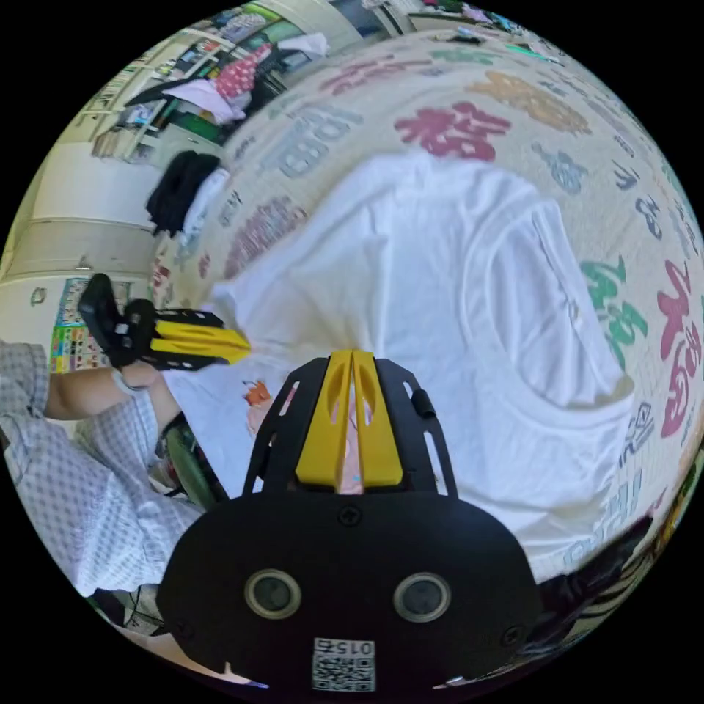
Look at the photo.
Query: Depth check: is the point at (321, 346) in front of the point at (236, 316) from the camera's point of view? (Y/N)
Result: Y
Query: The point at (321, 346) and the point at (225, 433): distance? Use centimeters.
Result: 18.1
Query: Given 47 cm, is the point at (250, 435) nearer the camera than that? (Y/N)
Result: Y
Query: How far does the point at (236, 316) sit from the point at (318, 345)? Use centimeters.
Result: 10.8
